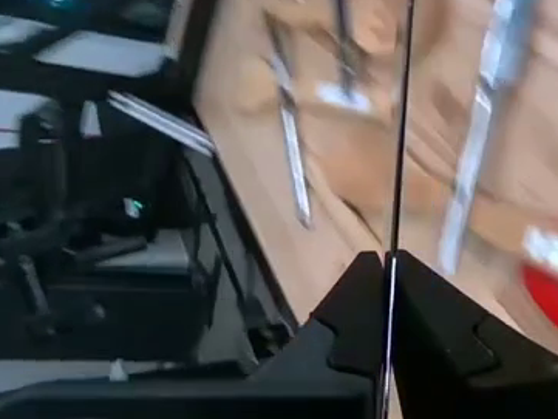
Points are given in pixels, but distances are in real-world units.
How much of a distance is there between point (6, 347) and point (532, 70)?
310.4 cm

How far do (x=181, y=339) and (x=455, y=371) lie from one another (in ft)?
10.93

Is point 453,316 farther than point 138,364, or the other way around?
point 138,364

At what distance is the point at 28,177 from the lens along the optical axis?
78.2 cm

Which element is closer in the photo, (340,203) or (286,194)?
(340,203)

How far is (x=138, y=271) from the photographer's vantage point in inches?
126.91

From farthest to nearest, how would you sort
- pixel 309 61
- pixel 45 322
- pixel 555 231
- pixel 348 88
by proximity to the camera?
pixel 45 322 → pixel 309 61 → pixel 348 88 → pixel 555 231

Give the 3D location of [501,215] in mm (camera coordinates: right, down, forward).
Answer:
(125, 4, 268)

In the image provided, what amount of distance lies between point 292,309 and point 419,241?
187mm

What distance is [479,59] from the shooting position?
289 mm

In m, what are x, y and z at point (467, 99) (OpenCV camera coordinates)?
(0.118, -0.068, 0.298)

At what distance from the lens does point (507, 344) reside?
2.45 inches

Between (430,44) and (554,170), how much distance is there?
12.9 cm

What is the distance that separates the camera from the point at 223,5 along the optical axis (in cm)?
66.0

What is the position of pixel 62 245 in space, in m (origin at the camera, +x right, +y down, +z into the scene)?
(-0.323, 0.052, 0.804)

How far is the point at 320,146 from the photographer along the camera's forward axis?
441 millimetres

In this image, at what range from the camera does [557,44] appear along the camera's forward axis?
244 mm

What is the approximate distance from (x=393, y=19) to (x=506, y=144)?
140mm

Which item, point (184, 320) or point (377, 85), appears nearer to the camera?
point (377, 85)

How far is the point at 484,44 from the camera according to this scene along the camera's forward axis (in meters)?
0.29

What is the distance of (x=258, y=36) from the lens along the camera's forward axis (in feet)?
1.85

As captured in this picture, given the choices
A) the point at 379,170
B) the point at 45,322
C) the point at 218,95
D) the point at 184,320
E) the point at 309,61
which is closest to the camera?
the point at 379,170

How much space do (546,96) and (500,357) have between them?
236mm
